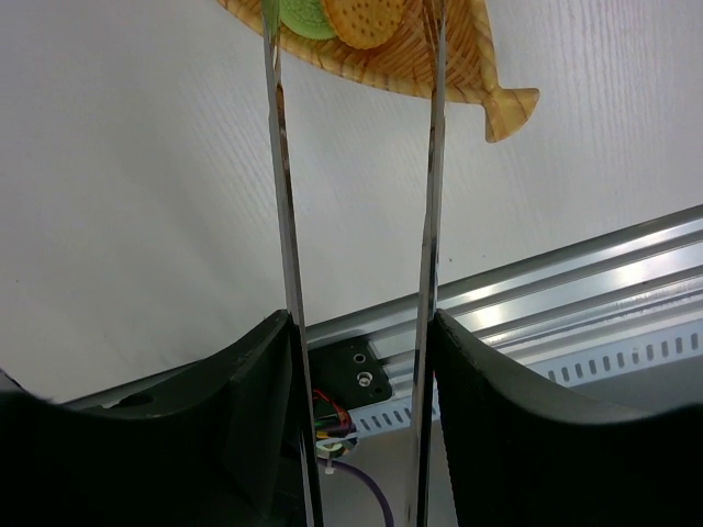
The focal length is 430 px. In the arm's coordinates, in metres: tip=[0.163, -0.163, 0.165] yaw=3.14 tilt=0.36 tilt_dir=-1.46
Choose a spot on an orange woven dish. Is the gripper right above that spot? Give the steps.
Orange woven dish: at (397, 66)
Where the gripper would land: (371, 178)
Offset right in the picture ≈ 0.014 m
Offset up in the picture ≈ 0.071 m
Picture right, in the arm's axes = (cos(yaw), sin(yaw)) = (cos(3.14), sin(3.14)) = (-1.000, 0.002)
Picture up, in the arm's axes = (-sin(yaw), cos(yaw)) = (-0.002, -1.000)
Move = offset right × picture right + offset up × picture up = 0.014 × (-1.000, 0.002) + 0.071 × (-0.002, -1.000) = (-0.014, -0.071) m
Target = tip + move = (0.163, -0.163) + (-0.014, -0.071) = (0.149, -0.234) m
Distance to move = √((-0.014)² + (-0.071)²) = 0.072 m
Lined up (within 0.02 m)? 0.072 ≥ 0.02, so no
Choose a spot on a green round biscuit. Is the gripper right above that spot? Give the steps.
Green round biscuit: at (303, 17)
Where the gripper would land: (371, 178)
Offset right in the picture ≈ -0.033 m
Offset up in the picture ≈ 0.094 m
Picture right, in the arm's axes = (cos(yaw), sin(yaw)) = (cos(3.14), sin(3.14)) = (-1.000, 0.002)
Picture up, in the arm's axes = (-sin(yaw), cos(yaw)) = (-0.002, -1.000)
Move = offset right × picture right + offset up × picture up = -0.033 × (-1.000, 0.002) + 0.094 × (-0.002, -1.000) = (0.033, -0.094) m
Target = tip + move = (0.163, -0.163) + (0.033, -0.094) = (0.196, -0.257) m
Distance to move = √(0.033² + (-0.094)²) = 0.100 m
Lined up (within 0.02 m)? 0.100 ≥ 0.02, so no
